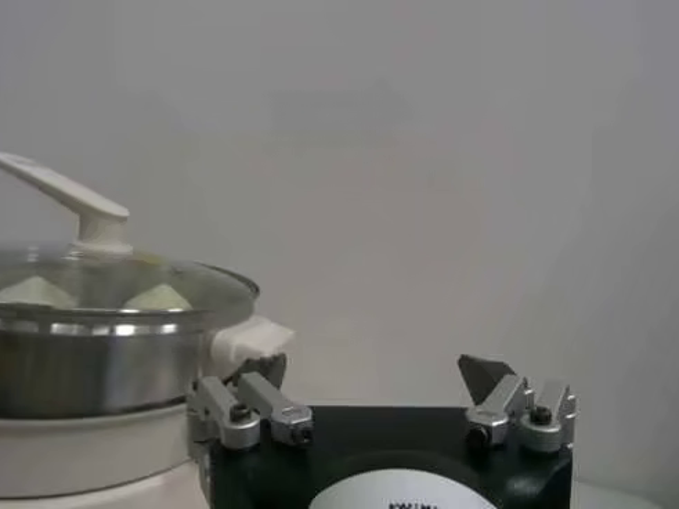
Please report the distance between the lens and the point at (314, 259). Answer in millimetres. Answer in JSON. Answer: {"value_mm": 667}
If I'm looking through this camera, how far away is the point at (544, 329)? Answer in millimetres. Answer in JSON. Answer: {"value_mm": 591}
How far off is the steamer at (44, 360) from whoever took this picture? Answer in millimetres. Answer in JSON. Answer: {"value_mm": 283}
